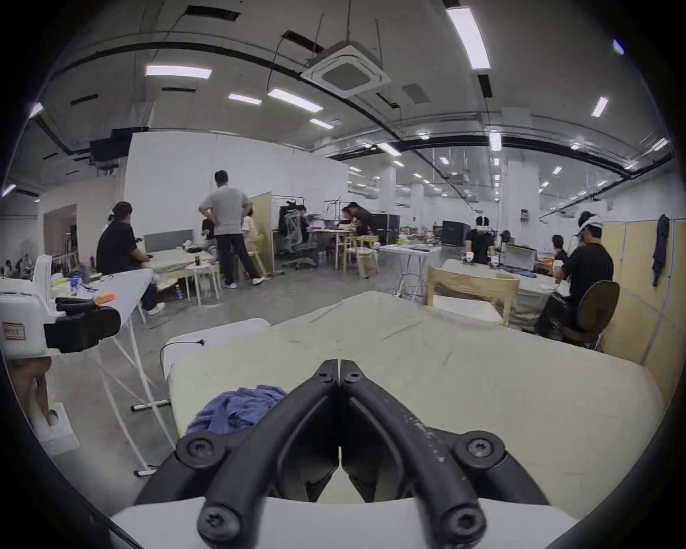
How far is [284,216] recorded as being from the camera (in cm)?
393.0

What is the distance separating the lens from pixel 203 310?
6.075ft

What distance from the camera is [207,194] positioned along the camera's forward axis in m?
3.531

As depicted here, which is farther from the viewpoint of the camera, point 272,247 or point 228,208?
point 272,247

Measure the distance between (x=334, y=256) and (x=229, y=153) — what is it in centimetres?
346.0

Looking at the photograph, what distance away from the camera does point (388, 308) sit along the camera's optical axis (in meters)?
1.017

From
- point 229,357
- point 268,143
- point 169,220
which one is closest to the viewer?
point 229,357

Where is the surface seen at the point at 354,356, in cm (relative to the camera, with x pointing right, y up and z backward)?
(3.6, -26.8, -63.5)

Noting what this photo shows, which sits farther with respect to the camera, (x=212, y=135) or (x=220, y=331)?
(x=212, y=135)

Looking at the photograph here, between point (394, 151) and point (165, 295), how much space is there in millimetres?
6900

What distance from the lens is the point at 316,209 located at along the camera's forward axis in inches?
222.52

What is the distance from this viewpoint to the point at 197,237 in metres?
3.580

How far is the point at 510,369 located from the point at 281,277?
3.199 meters

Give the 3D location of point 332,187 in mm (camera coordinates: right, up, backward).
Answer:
(-351, 2770, -6070)

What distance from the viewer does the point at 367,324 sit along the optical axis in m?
0.843

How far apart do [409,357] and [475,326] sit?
0.437 meters

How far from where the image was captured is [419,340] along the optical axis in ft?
2.368

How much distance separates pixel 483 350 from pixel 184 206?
4.973 meters

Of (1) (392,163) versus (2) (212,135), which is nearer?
(2) (212,135)

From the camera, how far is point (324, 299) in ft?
7.959

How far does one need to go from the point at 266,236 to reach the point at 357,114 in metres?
6.086

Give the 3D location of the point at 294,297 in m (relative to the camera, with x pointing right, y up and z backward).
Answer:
(-0.607, -0.280, -2.440)

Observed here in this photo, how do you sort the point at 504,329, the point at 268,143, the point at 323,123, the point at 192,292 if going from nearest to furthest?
the point at 504,329, the point at 192,292, the point at 268,143, the point at 323,123
